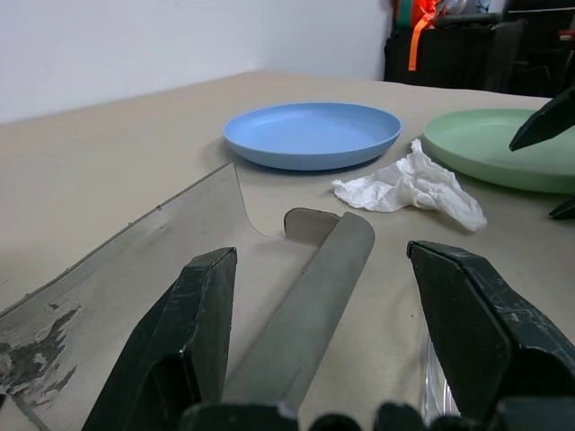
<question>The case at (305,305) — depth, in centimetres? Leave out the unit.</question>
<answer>15</answer>
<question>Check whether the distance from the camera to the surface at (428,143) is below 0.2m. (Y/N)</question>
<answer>N</answer>
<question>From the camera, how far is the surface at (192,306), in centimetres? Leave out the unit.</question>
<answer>7</answer>
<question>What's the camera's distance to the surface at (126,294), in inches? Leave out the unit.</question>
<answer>6</answer>
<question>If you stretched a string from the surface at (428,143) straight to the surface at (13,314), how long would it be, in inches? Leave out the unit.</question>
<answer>13</answer>
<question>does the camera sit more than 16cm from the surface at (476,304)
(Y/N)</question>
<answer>N</answer>
